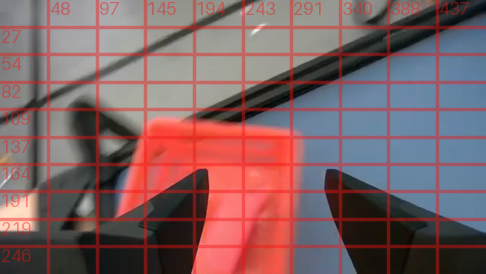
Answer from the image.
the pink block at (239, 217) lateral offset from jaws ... left 14 millimetres
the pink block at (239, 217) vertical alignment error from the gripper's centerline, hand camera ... down 57 millimetres
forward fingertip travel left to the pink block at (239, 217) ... 51 millimetres
